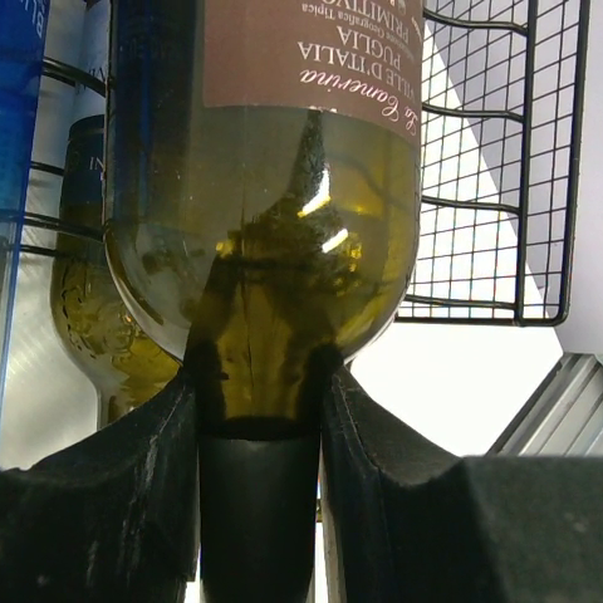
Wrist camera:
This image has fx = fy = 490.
With the gripper as reference, the brown label @ column 344, row 57 sits to the right.
The distance separating the wine bottle @ column 264, row 132 from the fingertips is 7.4 cm.
The left-right offset of the wine rack @ column 504, row 65 with respect to the end effector is 16.3 cm to the right.
